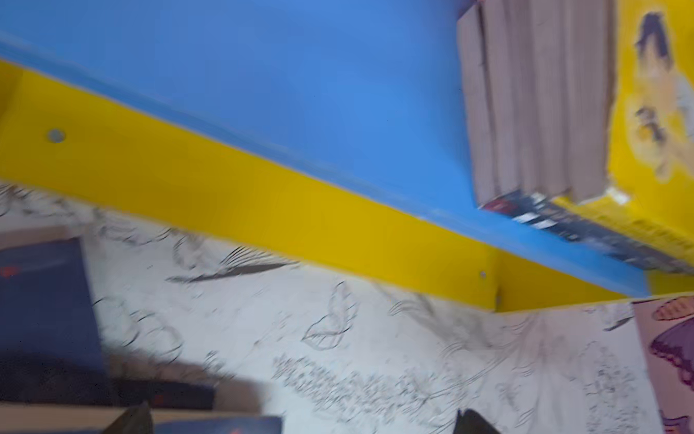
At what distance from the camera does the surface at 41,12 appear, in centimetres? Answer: 11.7 centimetres.
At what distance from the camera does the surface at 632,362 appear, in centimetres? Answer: 57.8 centimetres.
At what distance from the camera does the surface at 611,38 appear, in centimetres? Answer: 18.8 centimetres.
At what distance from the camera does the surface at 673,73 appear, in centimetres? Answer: 22.6 centimetres.
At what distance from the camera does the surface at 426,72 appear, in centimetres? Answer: 24.1 centimetres.
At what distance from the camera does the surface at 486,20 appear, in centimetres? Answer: 26.1 centimetres.
